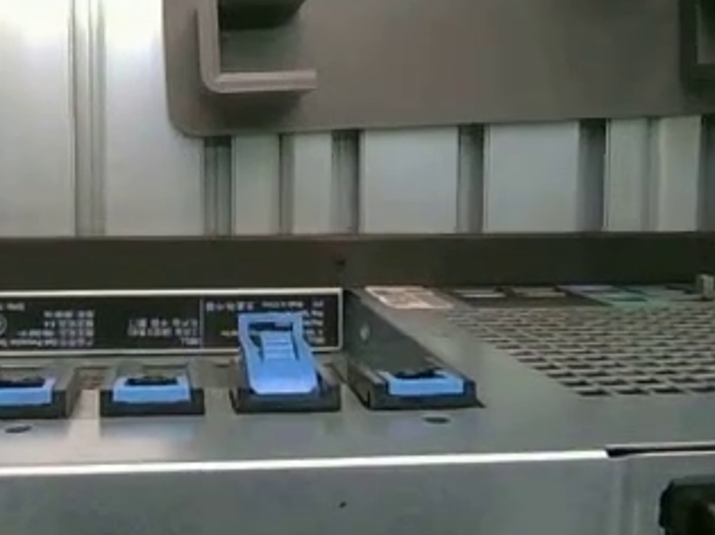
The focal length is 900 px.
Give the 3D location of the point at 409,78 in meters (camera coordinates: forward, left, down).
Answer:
(0.277, -0.015, -0.058)

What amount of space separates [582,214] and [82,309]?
0.524 ft

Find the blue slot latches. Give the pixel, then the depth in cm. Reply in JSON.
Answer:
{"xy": [12, 393], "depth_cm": 12.7}

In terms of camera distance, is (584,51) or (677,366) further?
(584,51)

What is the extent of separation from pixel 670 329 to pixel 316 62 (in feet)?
0.417

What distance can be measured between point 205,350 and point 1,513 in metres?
0.152

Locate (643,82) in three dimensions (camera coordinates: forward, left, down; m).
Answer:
(0.292, -0.089, -0.058)

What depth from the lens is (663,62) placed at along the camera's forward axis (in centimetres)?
29.2

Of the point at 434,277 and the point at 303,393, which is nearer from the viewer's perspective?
the point at 303,393

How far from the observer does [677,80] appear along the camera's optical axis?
294 mm

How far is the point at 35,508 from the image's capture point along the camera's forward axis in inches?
4.20

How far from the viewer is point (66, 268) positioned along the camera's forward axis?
0.252m

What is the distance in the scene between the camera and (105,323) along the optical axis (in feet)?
0.832

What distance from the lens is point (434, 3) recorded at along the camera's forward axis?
27.6 cm

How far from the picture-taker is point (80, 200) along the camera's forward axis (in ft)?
0.871

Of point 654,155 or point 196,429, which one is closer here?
point 196,429

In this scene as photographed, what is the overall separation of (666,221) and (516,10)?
0.085 m

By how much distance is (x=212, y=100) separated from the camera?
26.7 centimetres
